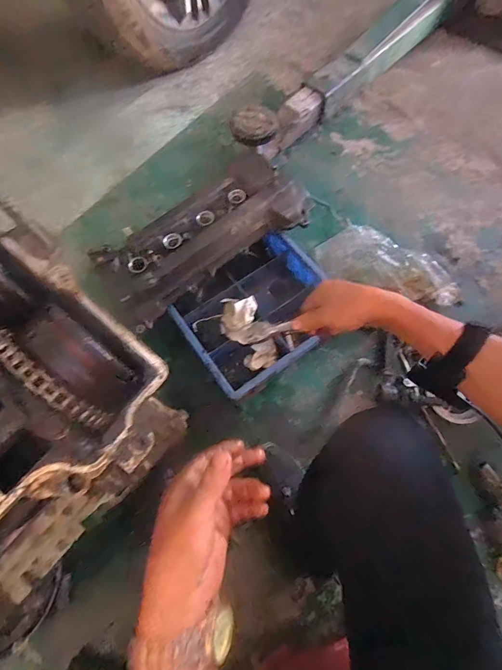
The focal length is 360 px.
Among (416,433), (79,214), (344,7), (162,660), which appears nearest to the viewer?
(162,660)

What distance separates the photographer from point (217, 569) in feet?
0.976

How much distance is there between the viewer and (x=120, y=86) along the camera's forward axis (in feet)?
3.622

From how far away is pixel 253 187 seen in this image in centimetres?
75.6

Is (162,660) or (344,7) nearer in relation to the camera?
(162,660)

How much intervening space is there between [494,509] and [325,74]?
1.087m

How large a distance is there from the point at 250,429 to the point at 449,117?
3.364ft

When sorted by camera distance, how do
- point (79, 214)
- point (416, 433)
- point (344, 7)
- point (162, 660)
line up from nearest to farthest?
point (162, 660) < point (416, 433) < point (79, 214) < point (344, 7)

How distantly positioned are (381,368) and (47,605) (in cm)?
75.7

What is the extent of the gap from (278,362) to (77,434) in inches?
21.93

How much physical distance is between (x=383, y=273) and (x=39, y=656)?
0.996 meters

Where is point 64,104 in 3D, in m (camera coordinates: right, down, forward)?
(-0.583, -0.721, 1.114)

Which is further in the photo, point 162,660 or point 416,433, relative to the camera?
point 416,433

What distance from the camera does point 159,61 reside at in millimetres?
1064

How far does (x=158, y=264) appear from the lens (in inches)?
28.25

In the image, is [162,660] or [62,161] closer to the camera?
[162,660]

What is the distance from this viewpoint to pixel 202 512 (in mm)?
285

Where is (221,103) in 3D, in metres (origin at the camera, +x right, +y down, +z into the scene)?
(-0.087, -0.689, 1.060)

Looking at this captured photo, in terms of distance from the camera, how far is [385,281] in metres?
0.830

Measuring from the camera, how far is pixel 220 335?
0.773 meters

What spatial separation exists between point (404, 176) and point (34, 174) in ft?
3.339

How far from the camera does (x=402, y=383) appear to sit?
0.742m

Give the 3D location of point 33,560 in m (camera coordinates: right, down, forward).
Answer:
(-0.305, 0.316, 0.499)
